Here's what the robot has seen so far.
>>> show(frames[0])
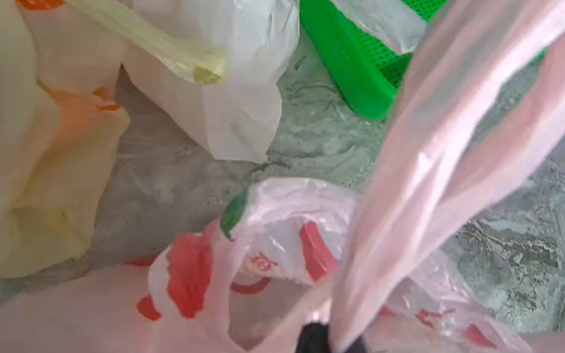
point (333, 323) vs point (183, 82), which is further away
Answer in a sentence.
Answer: Of point (333, 323) and point (183, 82), the more remote from the camera is point (183, 82).
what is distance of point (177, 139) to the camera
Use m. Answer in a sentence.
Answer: Judging by eye, point (177, 139) is 0.413 meters from the camera.
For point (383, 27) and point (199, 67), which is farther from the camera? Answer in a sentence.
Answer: Of point (383, 27) and point (199, 67), the one farther from the camera is point (383, 27).
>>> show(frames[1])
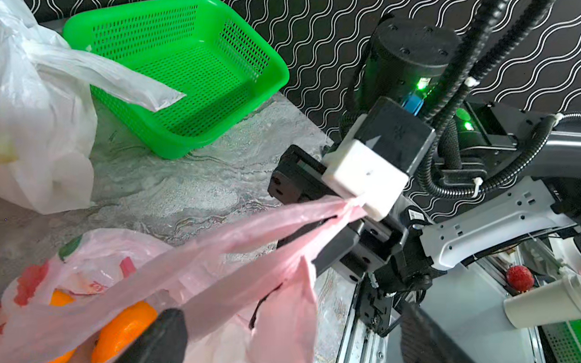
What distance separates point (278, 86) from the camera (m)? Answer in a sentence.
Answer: Judging by eye, point (278, 86) is 0.616 meters from the camera.
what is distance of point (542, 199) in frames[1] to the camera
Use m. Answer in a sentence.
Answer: From the lens, point (542, 199) in frames[1] is about 0.390 meters away.
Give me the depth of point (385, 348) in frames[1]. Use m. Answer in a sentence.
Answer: Measured from the camera, point (385, 348) in frames[1] is 0.561 meters away.
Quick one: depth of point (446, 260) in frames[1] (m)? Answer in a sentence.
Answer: Point (446, 260) in frames[1] lies at roughly 0.483 meters from the camera.
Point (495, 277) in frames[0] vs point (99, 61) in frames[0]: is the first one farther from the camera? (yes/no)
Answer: yes
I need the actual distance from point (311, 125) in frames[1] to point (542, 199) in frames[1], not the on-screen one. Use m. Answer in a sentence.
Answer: Measured in 3D, the distance from point (311, 125) in frames[1] to point (542, 199) in frames[1] is 0.508 meters.
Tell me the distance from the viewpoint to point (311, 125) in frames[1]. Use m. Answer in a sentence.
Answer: The distance between the lens and point (311, 125) in frames[1] is 0.783 meters.
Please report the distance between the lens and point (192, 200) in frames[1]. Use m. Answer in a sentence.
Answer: Along the camera's viewing axis, point (192, 200) in frames[1] is 0.499 meters out.
